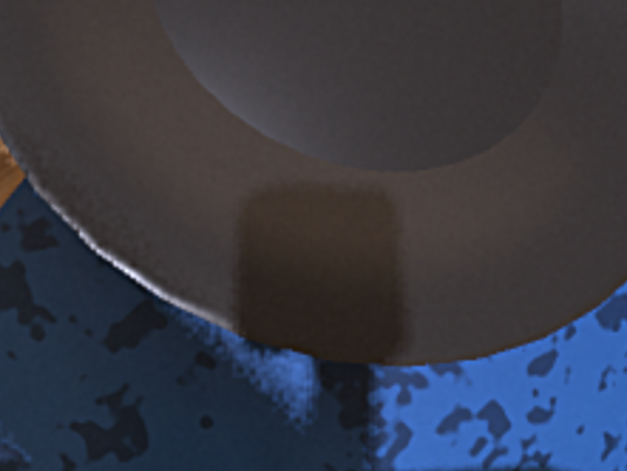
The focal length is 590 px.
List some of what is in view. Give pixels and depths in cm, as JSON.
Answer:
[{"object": "plate", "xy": [339, 46], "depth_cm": 14.2}]

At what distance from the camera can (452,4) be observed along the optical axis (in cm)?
14.8

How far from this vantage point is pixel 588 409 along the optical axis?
15.6 centimetres

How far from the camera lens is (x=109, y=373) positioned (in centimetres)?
13.3

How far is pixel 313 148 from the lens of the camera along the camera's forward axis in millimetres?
139

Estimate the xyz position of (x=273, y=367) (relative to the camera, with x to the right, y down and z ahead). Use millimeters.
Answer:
(-9, 32, 140)

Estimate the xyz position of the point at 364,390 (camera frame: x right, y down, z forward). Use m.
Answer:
(0.014, 0.038, 0.144)

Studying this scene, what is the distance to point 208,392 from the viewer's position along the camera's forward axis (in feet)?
0.450

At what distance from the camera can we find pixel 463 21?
14.8 cm

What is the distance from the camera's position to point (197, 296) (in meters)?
0.115

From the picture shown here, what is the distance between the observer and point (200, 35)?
0.136m
